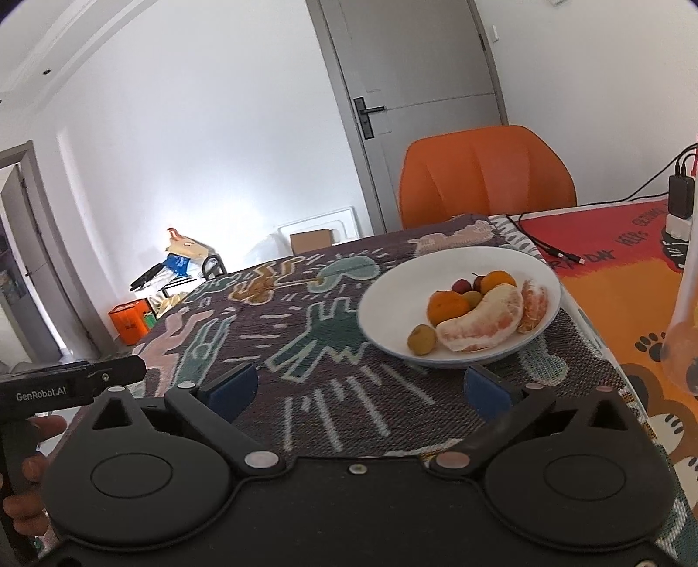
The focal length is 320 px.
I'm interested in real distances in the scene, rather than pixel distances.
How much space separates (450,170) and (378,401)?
2.279 feet

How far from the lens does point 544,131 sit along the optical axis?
1.114 metres

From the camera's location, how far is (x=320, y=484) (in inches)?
1.98

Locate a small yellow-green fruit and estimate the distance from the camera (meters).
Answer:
(422, 339), 0.280 meters

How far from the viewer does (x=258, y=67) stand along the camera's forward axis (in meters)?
1.434

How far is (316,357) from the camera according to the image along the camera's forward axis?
336 mm

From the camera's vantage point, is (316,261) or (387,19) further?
(387,19)

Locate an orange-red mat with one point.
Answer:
(620, 271)

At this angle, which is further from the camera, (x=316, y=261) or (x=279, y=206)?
(x=279, y=206)

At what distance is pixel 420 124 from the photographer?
153.5 centimetres

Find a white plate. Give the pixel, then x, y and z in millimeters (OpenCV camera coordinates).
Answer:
(393,288), at (39, 0, 367)

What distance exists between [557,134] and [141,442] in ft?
4.680

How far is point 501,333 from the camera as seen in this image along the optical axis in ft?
0.846

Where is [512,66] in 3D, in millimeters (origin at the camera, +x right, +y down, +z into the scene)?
(722, -1040, 1138)

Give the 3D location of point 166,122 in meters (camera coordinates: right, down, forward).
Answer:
(-1.195, -1.034, 1.585)

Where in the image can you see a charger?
[681,196]

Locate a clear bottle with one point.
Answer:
[687, 314]

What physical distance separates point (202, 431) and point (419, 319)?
0.959ft

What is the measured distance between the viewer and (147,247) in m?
1.997

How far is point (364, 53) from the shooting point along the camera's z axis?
1.372 metres

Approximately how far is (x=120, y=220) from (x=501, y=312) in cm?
255.3

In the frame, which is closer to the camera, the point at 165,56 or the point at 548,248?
the point at 548,248
